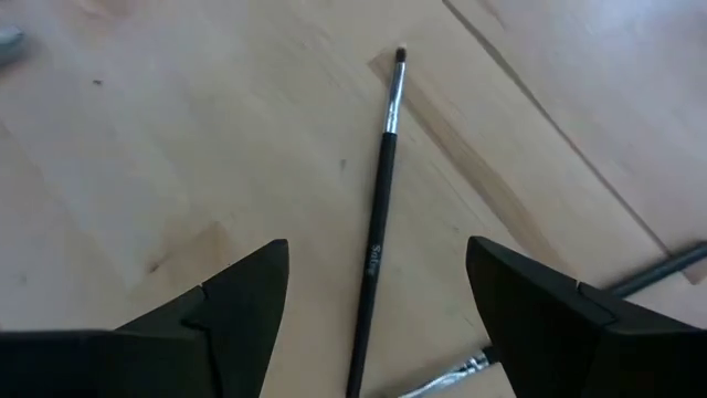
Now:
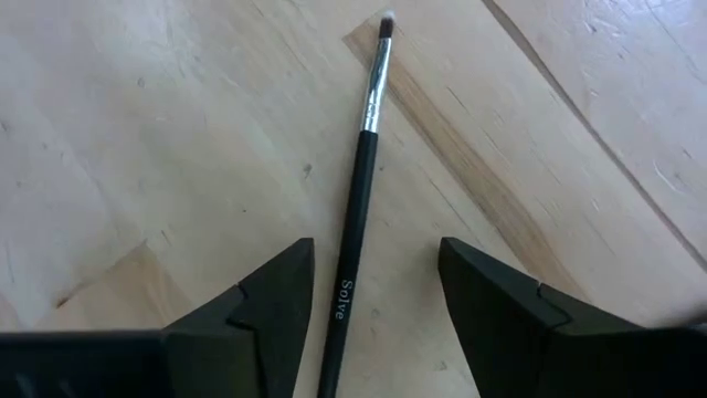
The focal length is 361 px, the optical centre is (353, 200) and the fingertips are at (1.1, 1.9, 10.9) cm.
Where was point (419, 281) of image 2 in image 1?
[432, 247]
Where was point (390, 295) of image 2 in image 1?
[409, 258]
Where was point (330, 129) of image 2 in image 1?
[359, 132]
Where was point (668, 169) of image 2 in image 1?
[617, 158]
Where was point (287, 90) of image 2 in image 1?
[327, 103]
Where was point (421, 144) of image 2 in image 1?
[429, 141]
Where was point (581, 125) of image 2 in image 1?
[551, 126]
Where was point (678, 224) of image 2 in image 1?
[627, 201]
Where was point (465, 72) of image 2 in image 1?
[462, 88]
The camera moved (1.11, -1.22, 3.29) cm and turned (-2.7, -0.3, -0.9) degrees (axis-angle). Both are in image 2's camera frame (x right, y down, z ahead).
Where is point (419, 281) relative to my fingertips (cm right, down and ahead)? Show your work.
Match in image 1: (432, 247)
Lens distortion: small
Corrected for the turn = (432, 247) rotated by (2.7, 0.3, 0.9) degrees = (433, 231)
Disparity in y = 231 - 281 = -50 px
Pixels from centre = 231 - 200 = 31 px
Depth = (focal length × move down - pixels from centre × move ahead) / disparity = (361 × (-1.22) - 31 × 3.29) / (-50) = (-440.42 - 101.99) / (-50) = -542.41 / (-50) = 10.8 cm
Right of the camera = (x - centre x) × depth / focal length = (419 - 353) × 10.8 / 361 = 2.0 cm
Down from the camera = (y - centre y) × depth / focal length = (281 - 200) × 10.8 / 361 = 2.4 cm
Offset = (right, down, depth) - fingertips = (2.0, 2.4, 10.8) - (1.1, 1.9, 10.9) = (0.9, 0.5, -0.1) cm
Would closing now pinch that exact spot? yes
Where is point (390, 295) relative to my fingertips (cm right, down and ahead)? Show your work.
Match in image 1: (409, 258)
Lens distortion: small
Corrected for the turn = (409, 258) rotated by (2.7, 0.3, 0.9) degrees = (410, 242)
Disparity in y = 242 - 295 = -53 px
Pixels from centre = 242 - 200 = 42 px
Depth = (focal length × move down - pixels from centre × move ahead) / disparity = (361 × (-1.22) - 42 × 3.29) / (-53) = (-440.42 - 138.18) / (-53) = -578.6 / (-53) = 10.9 cm
Right of the camera = (x - centre x) × depth / focal length = (390 - 353) × 10.9 / 361 = 1.1 cm
Down from the camera = (y - centre y) × depth / focal length = (295 - 200) × 10.9 / 361 = 2.9 cm
Offset = (right, down, depth) - fingertips = (1.1, 2.9, 10.9) - (1.1, 1.9, 10.9) = (0.0, 1.0, 0.0) cm
Would closing now pinch that exact spot? yes
